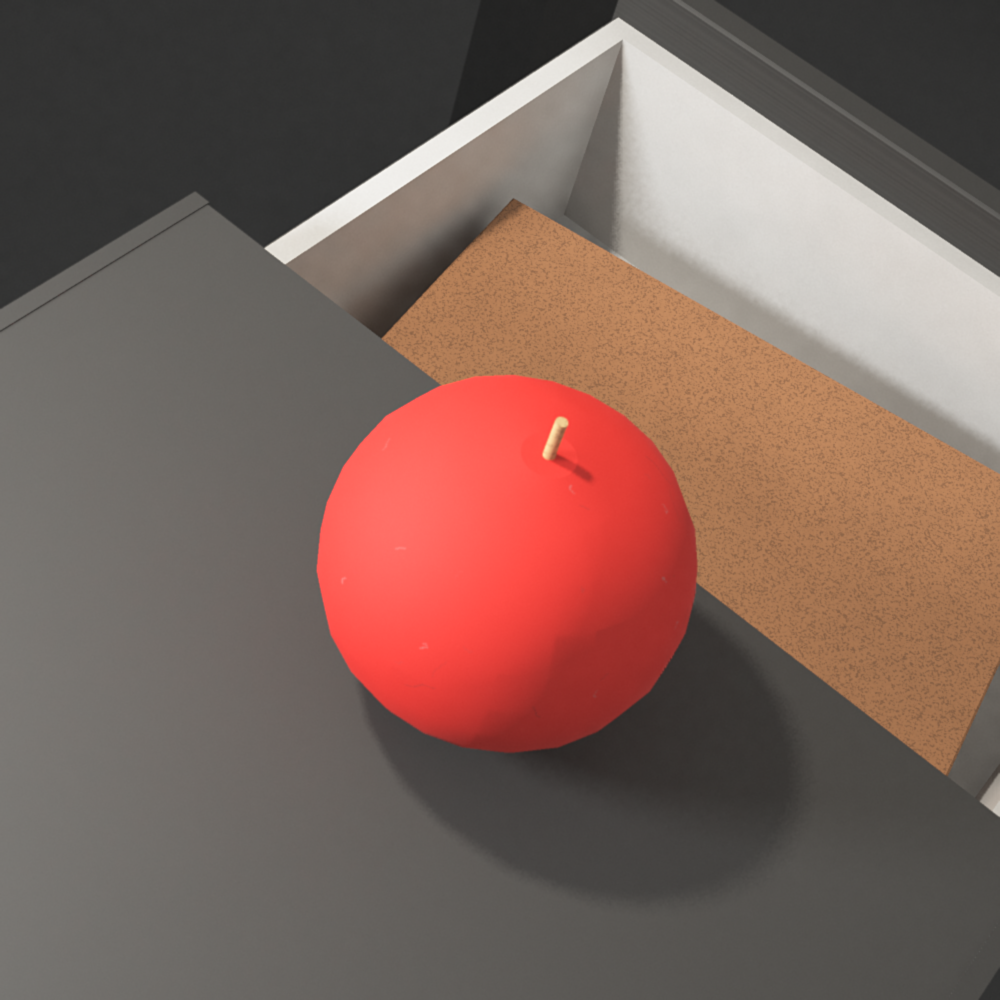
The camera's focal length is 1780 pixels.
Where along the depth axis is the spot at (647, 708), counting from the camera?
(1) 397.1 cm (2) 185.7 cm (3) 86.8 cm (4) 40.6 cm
(4)
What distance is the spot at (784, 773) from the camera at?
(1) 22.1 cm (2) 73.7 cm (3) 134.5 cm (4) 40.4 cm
(4)
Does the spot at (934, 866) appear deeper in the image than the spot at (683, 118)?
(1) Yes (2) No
(2)
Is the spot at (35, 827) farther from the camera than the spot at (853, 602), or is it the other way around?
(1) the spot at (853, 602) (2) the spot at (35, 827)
(1)
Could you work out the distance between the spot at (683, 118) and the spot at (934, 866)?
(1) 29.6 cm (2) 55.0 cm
(1)
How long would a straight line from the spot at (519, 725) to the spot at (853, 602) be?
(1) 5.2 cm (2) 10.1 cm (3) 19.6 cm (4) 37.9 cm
(3)
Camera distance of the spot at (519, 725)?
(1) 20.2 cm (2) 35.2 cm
(2)
